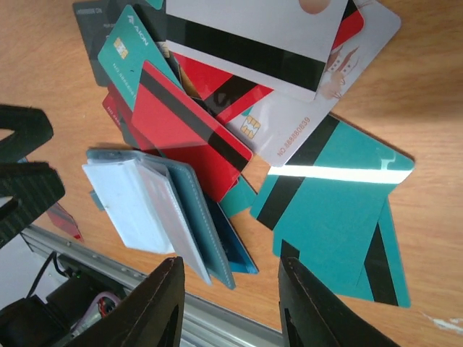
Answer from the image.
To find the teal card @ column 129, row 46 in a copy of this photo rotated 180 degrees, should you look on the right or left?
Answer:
right
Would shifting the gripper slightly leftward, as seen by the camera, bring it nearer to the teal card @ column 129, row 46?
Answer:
yes
